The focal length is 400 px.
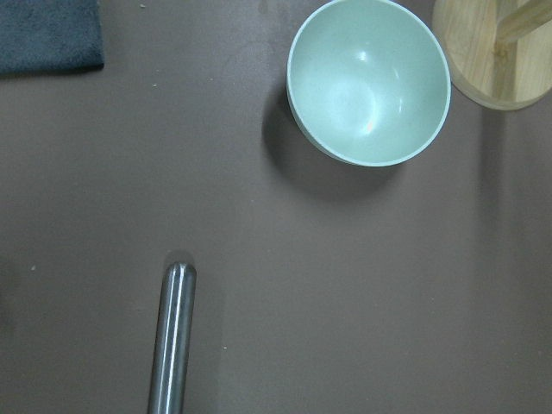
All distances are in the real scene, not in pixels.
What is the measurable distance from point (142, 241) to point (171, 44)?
16.5cm

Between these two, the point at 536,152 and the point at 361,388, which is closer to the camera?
the point at 361,388

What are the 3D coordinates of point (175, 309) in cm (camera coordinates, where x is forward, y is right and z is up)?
(30.0, -7.7, -7.8)

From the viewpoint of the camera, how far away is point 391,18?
321 mm

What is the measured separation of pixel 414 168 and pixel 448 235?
0.227 feet

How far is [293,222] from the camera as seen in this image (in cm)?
34.2

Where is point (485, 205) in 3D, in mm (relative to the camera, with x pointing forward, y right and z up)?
(379, 198, 0)

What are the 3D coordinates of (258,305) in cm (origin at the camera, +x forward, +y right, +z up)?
(33.1, -1.6, -8.3)

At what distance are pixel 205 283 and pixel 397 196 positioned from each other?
7.32 inches

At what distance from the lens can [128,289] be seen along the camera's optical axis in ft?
1.025

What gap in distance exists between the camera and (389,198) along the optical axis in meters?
0.361

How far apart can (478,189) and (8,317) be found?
0.412 metres

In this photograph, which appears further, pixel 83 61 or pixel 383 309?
pixel 383 309

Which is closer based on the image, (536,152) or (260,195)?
(260,195)

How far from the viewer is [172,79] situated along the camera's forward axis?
330 mm

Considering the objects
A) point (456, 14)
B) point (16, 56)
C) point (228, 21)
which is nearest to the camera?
point (16, 56)

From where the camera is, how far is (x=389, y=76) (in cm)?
34.7

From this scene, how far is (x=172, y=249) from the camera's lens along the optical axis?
1.053 ft

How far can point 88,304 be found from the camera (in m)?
0.306

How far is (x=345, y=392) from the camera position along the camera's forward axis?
1.118 ft

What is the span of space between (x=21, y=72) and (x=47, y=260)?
0.482 feet

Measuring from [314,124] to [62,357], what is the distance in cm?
26.8

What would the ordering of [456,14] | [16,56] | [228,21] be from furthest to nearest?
[456,14] > [228,21] > [16,56]
